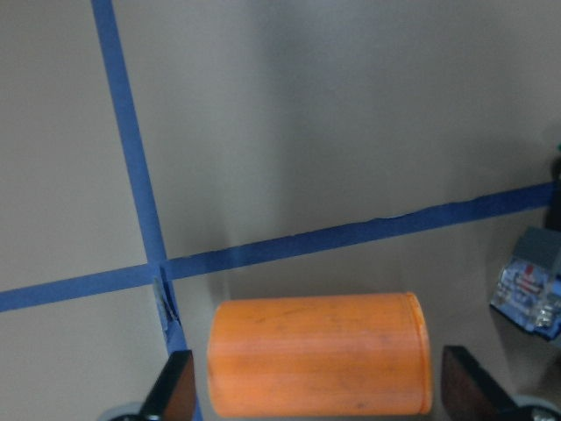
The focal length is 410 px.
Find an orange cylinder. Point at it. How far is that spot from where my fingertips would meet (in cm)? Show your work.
Where the fingertips would meet: at (314, 357), depth ~ 16.0 cm
Orange cylinder: at (351, 333), depth ~ 14.9 cm
Forward = object depth - fingertip depth = 14.9 - 16.0 = -1.1 cm
Right of the fingertips ~ 1.3 cm
Down from the fingertips ~ -1.3 cm
Total distance = sqrt(forward**2 + right**2 + down**2) = sqrt((-1.1)**2 + 1.3**2 + (-1.3)**2) = 2.1 cm
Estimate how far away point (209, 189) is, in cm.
19.1
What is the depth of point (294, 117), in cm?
18.5
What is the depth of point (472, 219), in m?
0.180
